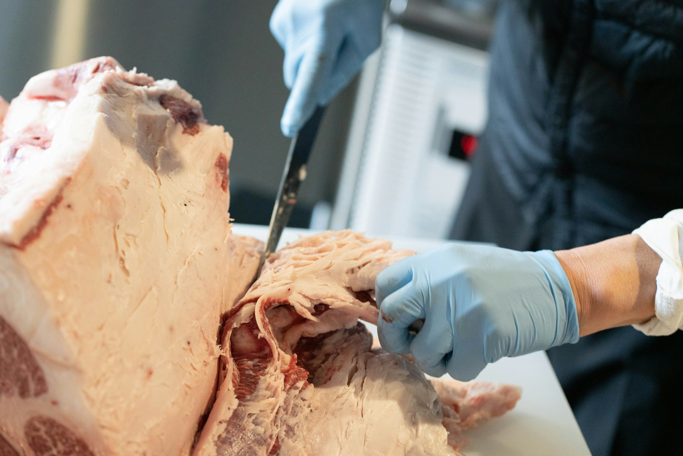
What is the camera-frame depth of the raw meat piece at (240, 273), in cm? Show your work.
Edges: (236, 234), (227, 312)
Real size across the view ~ 5.5 cm
Size in the image = sqrt((236 - 227)**2 + (312 - 234)**2) = 79 px
Focal length ~ 1090 px
Distance = focal length * real size / size in the image = 1090 * 5.5 / 79 = 75.9 cm
